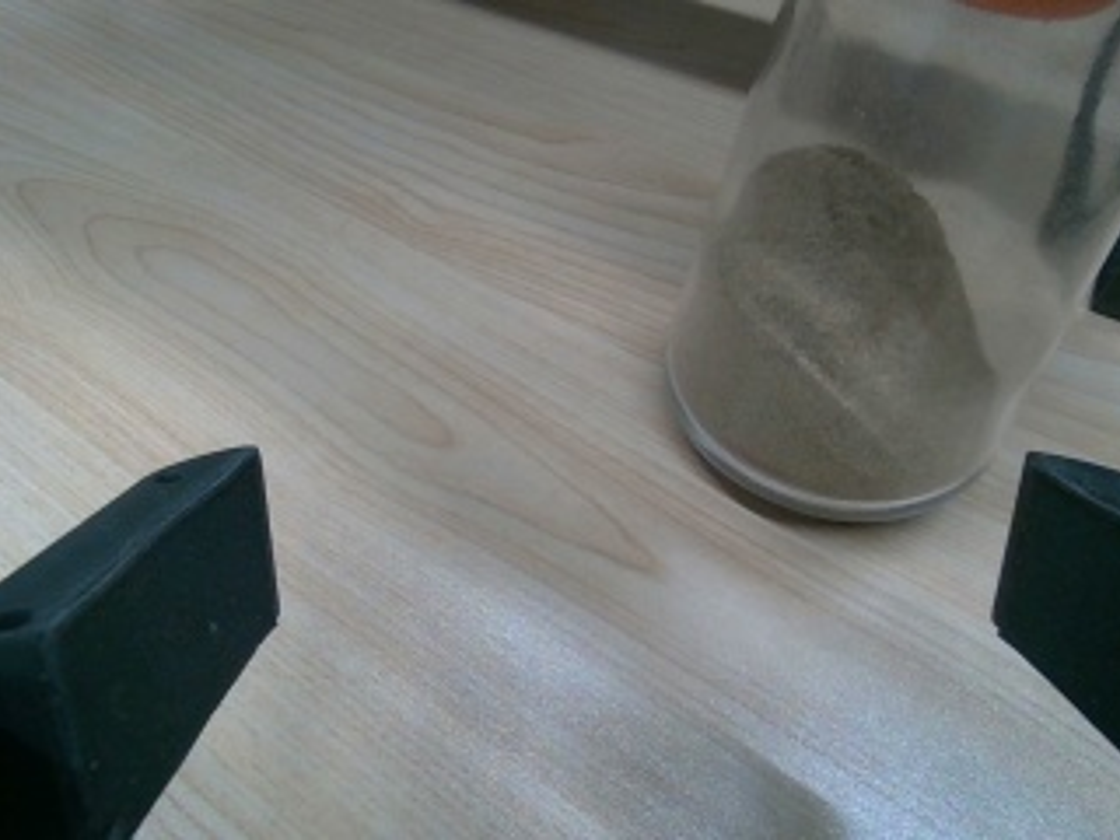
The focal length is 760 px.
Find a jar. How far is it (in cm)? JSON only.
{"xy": [960, 120], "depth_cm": 9.6}
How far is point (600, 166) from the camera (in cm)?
22.8
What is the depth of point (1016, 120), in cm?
9.4
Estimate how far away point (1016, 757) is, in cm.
11.3
